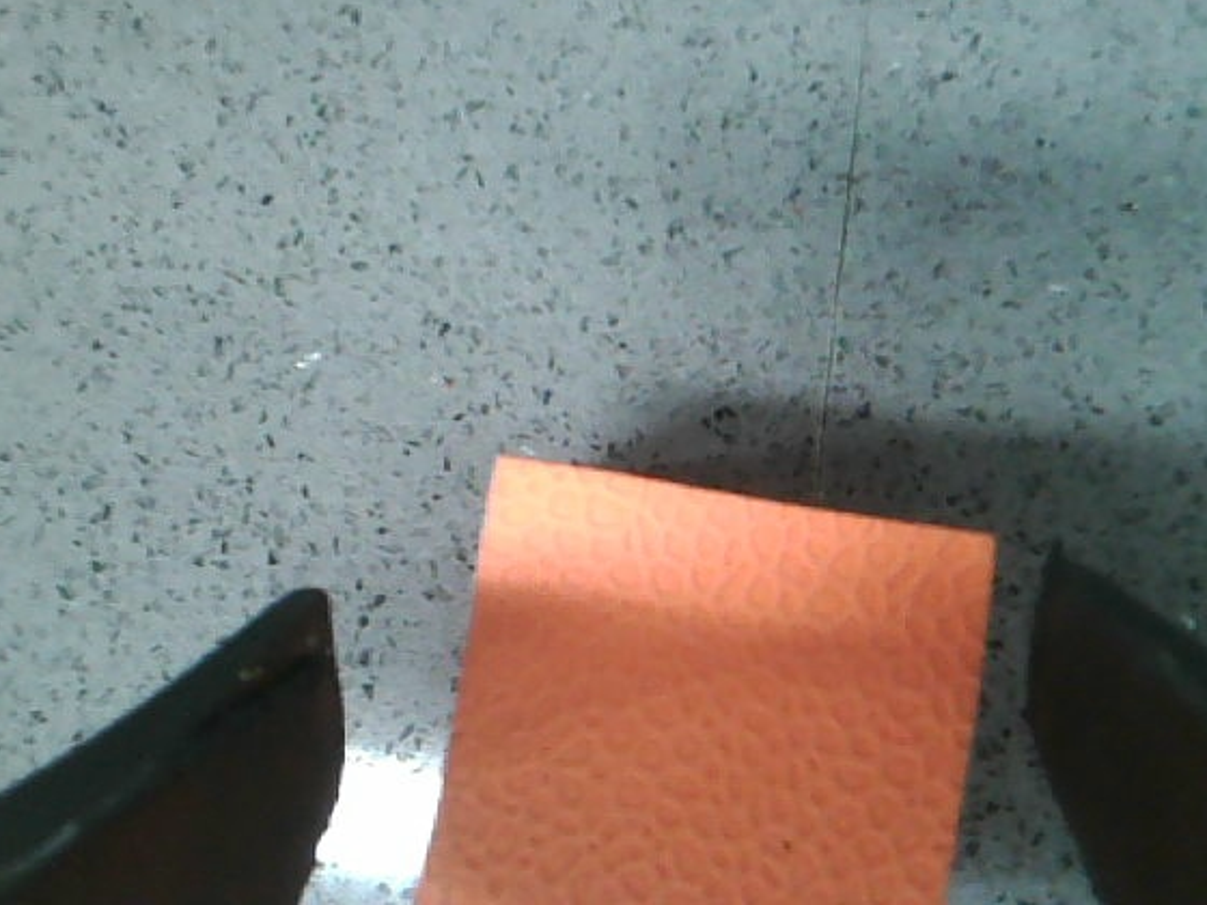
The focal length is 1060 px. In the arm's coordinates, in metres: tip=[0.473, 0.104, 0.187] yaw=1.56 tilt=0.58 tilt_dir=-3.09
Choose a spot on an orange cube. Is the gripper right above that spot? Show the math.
Orange cube: at (716, 699)
Where the gripper would land: (695, 651)
Error right in the picture ≈ 0.002 m
Error up in the picture ≈ -0.006 m
Picture right, in the arm's axes = (cos(yaw), sin(yaw)) = (cos(1.56), sin(1.56)) = (0.011, 1.000)
Picture up, in the arm's axes = (-sin(yaw), cos(yaw)) = (-1.000, 0.011)
Move = error right · picture right + error up · picture up = 0.002 · (0.011, 1.000) + (-0.006) · (-1.000, 0.011) = (0.006, 0.002) m
Target = tip + move = (0.473, 0.104) + (0.006, 0.002) = (0.479, 0.106) m
Distance to move = √(0.006² + 0.002²) = 0.006 m
Lined up (within 0.02 m)? 0.006 < 0.02, so yes
